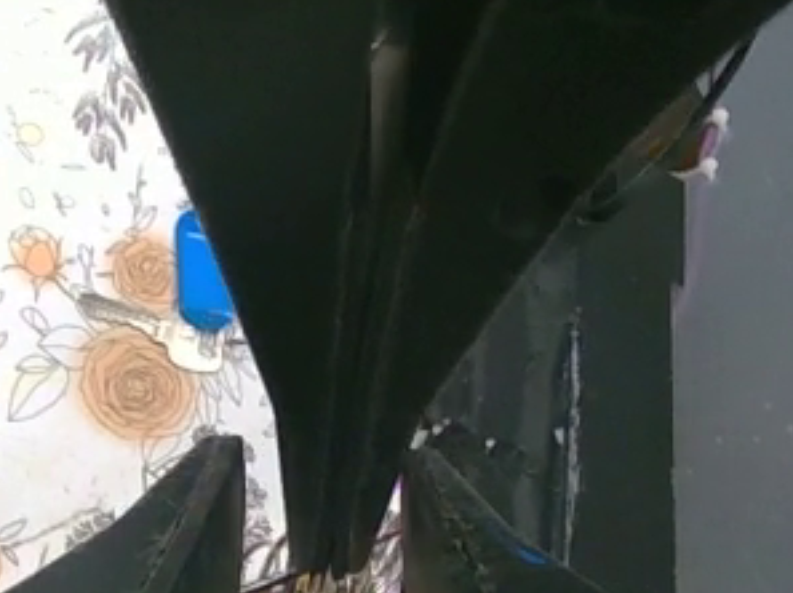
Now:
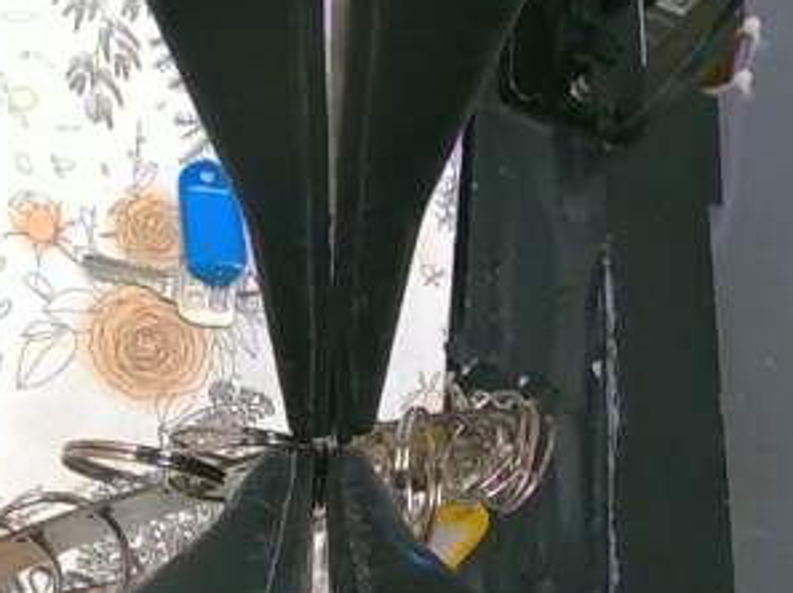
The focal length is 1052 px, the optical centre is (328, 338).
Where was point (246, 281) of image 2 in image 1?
[235, 330]
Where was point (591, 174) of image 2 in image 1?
[565, 248]
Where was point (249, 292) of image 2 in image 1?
[237, 340]
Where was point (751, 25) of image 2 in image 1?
[719, 115]
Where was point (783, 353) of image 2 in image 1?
[732, 432]
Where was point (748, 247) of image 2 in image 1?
[706, 327]
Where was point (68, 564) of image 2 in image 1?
out of view
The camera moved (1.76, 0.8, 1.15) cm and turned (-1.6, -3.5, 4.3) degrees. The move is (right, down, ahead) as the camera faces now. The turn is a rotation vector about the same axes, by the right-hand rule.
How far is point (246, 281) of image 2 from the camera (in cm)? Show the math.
In image 1: (235, 330)
Lens distortion: small
With the camera's turn undone = (235, 330) rotated by (1.6, 3.5, -4.3) degrees = (298, 305)
Disparity in x = 298 - 246 = 52 px
Pixels from centre = 298 - 328 = -30 px
Depth = (focal length * move right - pixels from centre * move ahead) / disparity = (1052 * 1.76 - (-30) * 1.15) / 52 = (1851.52 - (-34.5)) / 52 = 1886.02 / 52 = 36.3 cm
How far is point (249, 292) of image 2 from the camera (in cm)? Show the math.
In image 1: (237, 340)
Lens distortion: small
With the camera's turn undone = (237, 340) rotated by (1.6, 3.5, -4.3) degrees = (301, 315)
Disparity in x = 301 - 249 = 52 px
Pixels from centre = 301 - 328 = -27 px
Depth = (focal length * move right - pixels from centre * move ahead) / disparity = (1052 * 1.76 - (-27) * 1.15) / 52 = (1851.52 - (-31.05)) / 52 = 1882.57 / 52 = 36.2 cm
